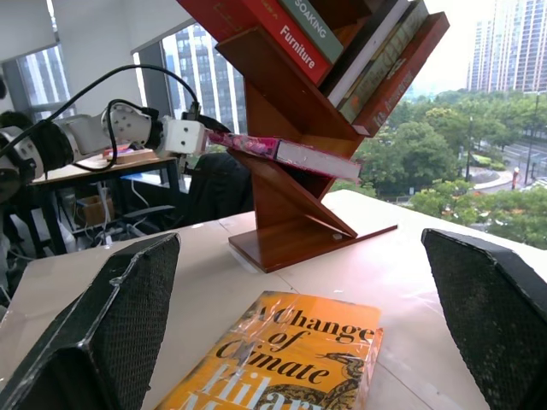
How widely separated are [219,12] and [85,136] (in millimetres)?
244

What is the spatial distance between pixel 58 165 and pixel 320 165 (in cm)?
35.0

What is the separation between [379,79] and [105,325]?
20.48 inches

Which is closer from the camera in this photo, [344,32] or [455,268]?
[455,268]

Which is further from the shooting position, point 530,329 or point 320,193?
point 320,193

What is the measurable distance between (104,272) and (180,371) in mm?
294

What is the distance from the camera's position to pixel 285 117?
2.006ft

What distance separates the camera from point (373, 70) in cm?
48.6

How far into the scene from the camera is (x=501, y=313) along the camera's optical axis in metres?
0.067

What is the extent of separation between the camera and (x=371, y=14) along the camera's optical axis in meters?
0.475

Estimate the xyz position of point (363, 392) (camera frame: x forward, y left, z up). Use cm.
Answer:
(27.3, -7.9, -15.6)

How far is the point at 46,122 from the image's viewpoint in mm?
414

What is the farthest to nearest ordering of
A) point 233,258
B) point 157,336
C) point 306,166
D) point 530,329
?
point 233,258 > point 306,166 > point 157,336 > point 530,329

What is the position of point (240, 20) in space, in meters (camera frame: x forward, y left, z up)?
(0.427, 0.036, 0.236)

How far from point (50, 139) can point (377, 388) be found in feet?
1.510

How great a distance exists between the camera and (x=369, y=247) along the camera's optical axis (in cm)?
57.7

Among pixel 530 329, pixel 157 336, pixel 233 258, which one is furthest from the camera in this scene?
pixel 233 258

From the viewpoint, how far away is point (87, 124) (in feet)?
1.494

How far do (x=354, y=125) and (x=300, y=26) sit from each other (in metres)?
0.160

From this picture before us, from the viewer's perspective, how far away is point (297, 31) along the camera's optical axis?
1.441 feet

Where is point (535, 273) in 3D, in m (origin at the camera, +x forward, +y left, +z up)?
(0.067, -0.054, -0.014)

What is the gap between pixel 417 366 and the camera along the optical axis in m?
0.304

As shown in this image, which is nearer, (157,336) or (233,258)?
(157,336)
